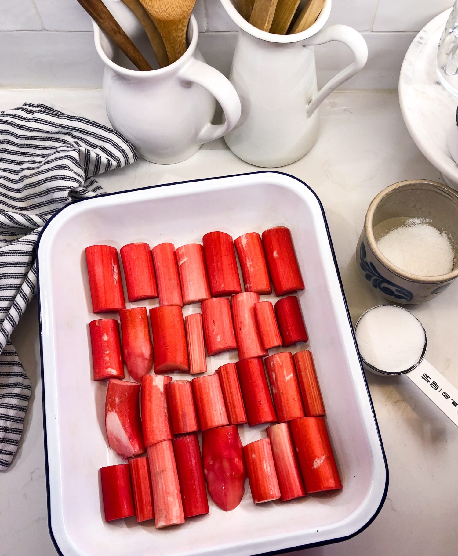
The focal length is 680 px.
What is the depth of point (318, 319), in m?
0.658
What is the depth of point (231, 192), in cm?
68.8
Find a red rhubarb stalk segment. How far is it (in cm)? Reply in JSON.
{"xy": [165, 485], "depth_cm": 62.1}
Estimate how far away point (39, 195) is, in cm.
71.2
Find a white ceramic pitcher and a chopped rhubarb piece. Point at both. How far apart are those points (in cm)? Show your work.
White ceramic pitcher: pixel (164, 96), depth ~ 65.9 cm
Chopped rhubarb piece: pixel (224, 466), depth ~ 62.5 cm
Offset across the image ~ 35.5 cm
Depth offset = 65.9 - 62.5 = 3.4 cm
Distance = sqrt(offset across the image**2 + depth offset**2) = sqrt(35.5**2 + 3.4**2) = 35.7 cm
